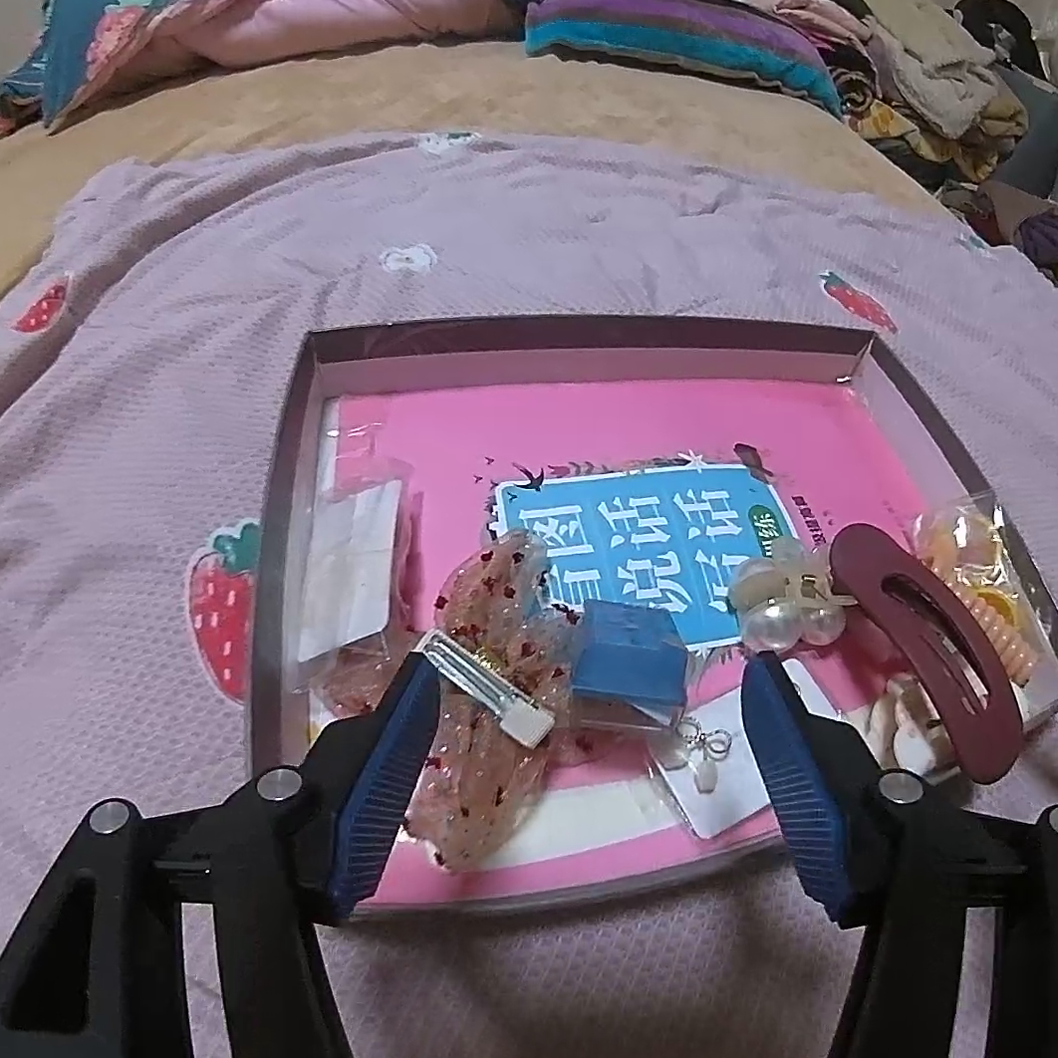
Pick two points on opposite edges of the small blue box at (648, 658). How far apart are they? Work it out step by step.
True size ≈ 3.0 cm
Edge pixels: (581, 646), (688, 666)
Apparent size = √((688 − 581)² + (666 − 646)²) = 109 px
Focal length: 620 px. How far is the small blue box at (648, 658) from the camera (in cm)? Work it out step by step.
Distance from the camera = focal length × true size / apparent size = 620 × 3.0 / 109 = 17.1 cm
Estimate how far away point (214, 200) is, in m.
0.354
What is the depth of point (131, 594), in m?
0.187
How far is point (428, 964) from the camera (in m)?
0.140
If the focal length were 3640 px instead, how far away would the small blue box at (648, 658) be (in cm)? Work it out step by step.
Distance from the camera = focal length × true size / apparent size = 3640 × 3.0 / 109 = 100.2 cm
